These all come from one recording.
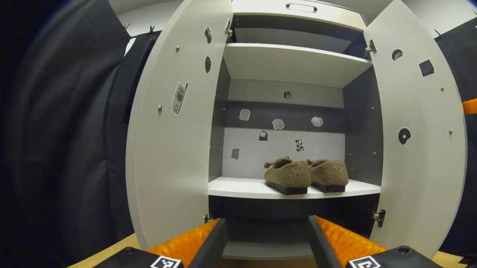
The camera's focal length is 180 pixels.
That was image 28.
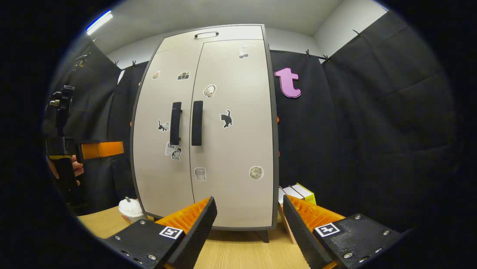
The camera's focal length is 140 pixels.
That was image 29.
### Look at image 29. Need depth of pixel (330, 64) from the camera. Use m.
0.860

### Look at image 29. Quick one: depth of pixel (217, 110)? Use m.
0.426

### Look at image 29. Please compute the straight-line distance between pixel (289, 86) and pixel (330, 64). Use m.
0.505

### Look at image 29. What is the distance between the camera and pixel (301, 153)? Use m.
0.866

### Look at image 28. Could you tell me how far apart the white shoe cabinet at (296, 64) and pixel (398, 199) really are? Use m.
0.552

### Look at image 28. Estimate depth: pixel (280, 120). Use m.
0.656

